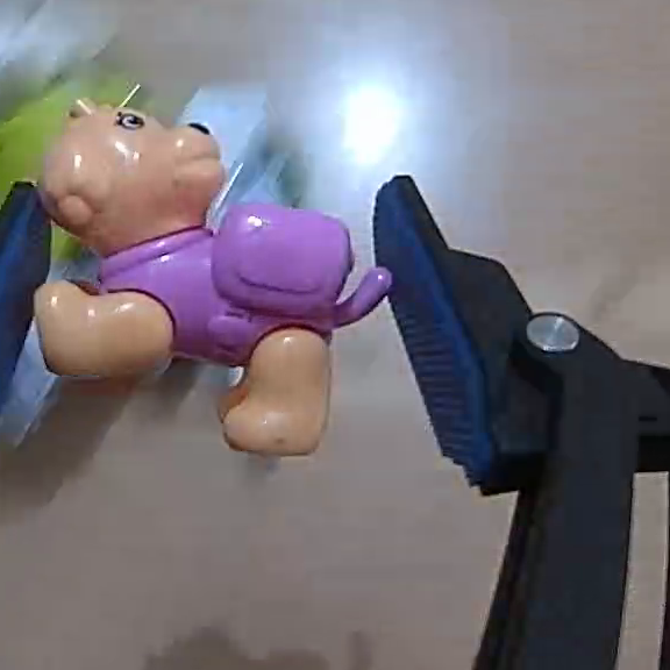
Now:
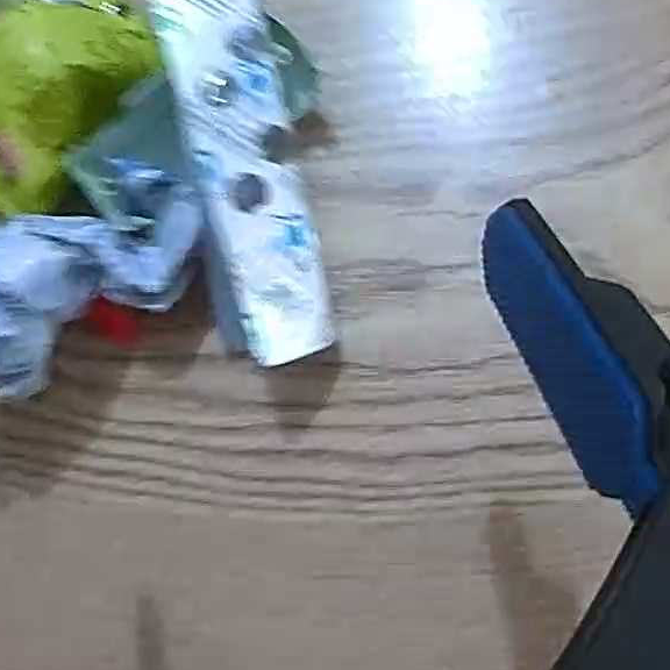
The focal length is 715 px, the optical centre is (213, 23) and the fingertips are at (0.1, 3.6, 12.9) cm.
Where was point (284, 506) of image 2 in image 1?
[240, 548]
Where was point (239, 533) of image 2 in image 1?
[202, 566]
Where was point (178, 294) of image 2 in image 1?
[169, 361]
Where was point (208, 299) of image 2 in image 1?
[190, 370]
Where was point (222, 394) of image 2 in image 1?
[192, 451]
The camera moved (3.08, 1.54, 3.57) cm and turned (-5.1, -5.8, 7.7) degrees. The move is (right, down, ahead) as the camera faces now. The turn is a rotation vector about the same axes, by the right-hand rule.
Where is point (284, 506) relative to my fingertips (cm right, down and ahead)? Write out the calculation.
In image 1: (240, 548)
Lens distortion: too large to triangulate
Depth by eye ≈ 16.3 cm
Right of the camera ≈ 1.9 cm
Down from the camera ≈ 13.3 cm
From the fingertips = (right, down, depth) − fingertips = (1.9, 13.3, 16.3) − (0.1, 3.6, 12.9) = (1.8, 9.7, 3.4) cm
Would the fingertips close on that exact spot? no
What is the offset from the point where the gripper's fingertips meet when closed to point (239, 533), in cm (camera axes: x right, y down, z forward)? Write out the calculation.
In image 1: (202, 566)
Lens distortion: too large to triangulate
Depth by eye ≈ 16.2 cm
Right of the camera ≈ 0.7 cm
Down from the camera ≈ 14.2 cm
From the fingertips = (right, down, depth) − fingertips = (0.7, 14.2, 16.2) − (0.1, 3.6, 12.9) = (0.6, 10.6, 3.3) cm
Would the fingertips close on that exact spot? no
